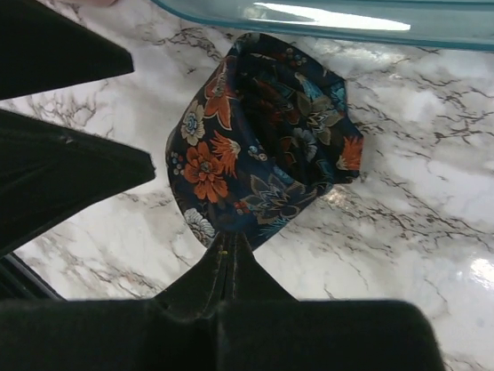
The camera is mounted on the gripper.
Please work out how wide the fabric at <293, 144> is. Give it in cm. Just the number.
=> 7.4
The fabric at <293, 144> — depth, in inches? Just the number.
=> 7.4
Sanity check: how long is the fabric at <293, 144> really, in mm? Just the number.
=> 110
